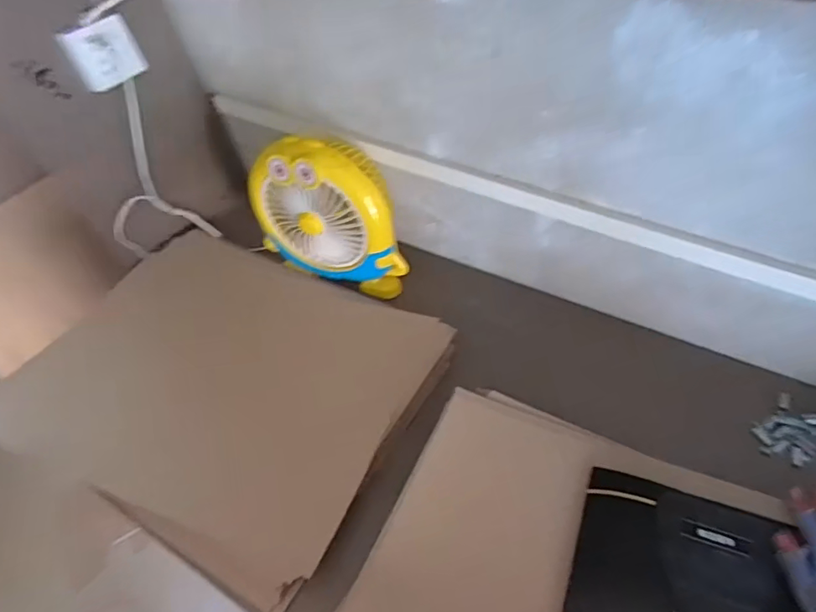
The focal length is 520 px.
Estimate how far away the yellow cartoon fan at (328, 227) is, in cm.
84.0
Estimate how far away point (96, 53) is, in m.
0.78
